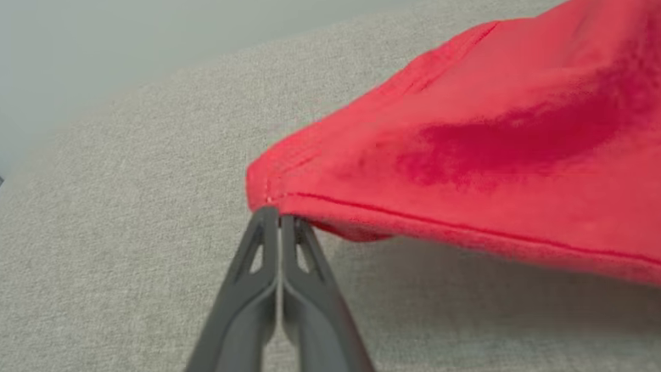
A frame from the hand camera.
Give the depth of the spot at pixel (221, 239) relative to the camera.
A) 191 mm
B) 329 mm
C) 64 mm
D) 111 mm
A) 191 mm
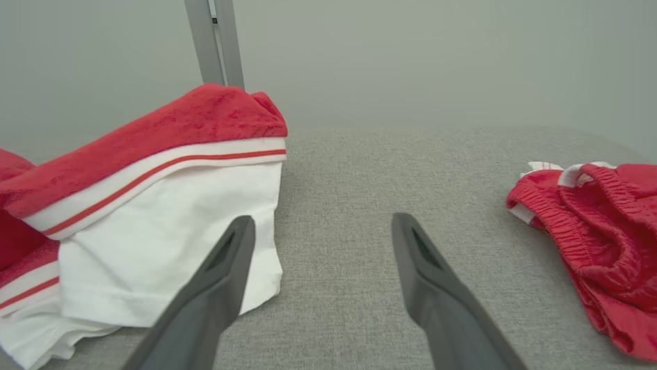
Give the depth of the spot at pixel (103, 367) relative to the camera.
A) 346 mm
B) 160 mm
B) 160 mm
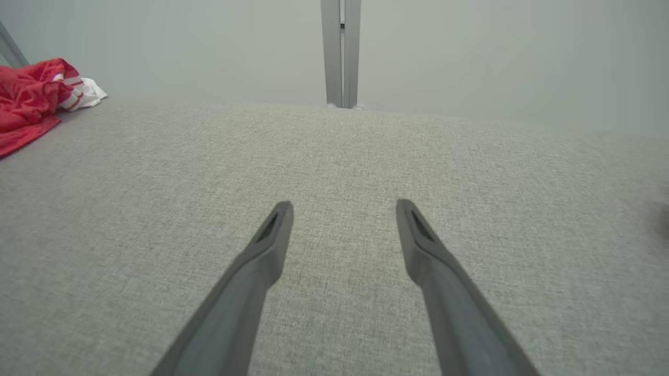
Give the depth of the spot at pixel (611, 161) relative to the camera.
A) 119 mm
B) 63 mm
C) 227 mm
C) 227 mm
